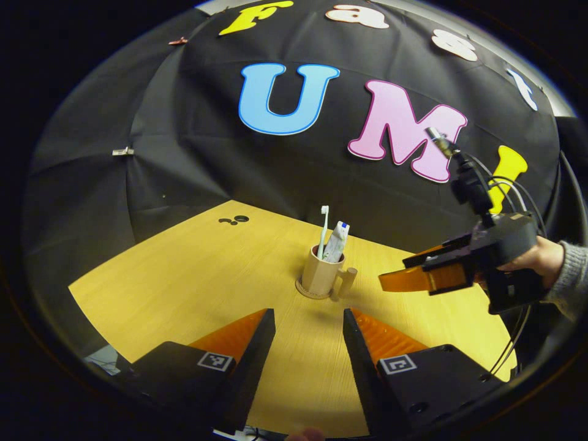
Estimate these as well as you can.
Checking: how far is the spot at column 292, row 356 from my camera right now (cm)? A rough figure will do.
About 25 centimeters
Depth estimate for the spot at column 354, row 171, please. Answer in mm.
About 583 millimeters
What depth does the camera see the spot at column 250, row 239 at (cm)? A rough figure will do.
About 58 centimeters
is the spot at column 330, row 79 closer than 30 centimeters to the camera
No
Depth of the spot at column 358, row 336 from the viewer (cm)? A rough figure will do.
About 10 centimeters
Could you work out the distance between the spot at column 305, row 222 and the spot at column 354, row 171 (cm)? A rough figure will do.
About 31 centimeters
